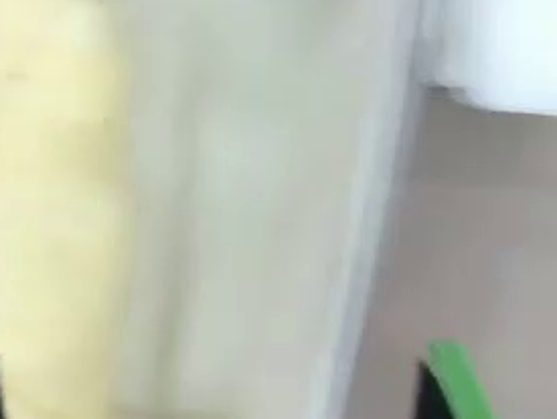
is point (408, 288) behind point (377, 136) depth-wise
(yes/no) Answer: yes
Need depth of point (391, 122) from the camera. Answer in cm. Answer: It's 22.0 cm away.
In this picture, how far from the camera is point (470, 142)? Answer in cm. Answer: Close to 35.8 cm.
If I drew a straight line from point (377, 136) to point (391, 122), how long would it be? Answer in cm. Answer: Straight line: 0.6 cm.
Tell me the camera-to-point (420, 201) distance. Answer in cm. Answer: Somewhere near 36.4 cm.
